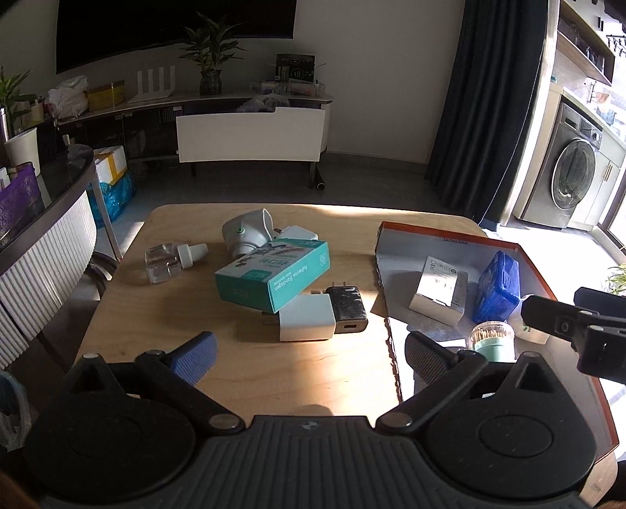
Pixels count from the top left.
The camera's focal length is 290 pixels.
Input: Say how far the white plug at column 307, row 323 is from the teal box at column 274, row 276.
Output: Roughly 4.5 centimetres in a straight line.
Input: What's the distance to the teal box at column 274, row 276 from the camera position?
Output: 21.1 centimetres or so.
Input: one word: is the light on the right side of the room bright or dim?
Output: Bright
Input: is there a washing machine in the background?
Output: Yes, on the right.
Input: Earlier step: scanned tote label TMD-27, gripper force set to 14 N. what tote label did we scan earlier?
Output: The scanned tote label was TMD-27.
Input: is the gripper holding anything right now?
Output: No, the jaws are open and empty.
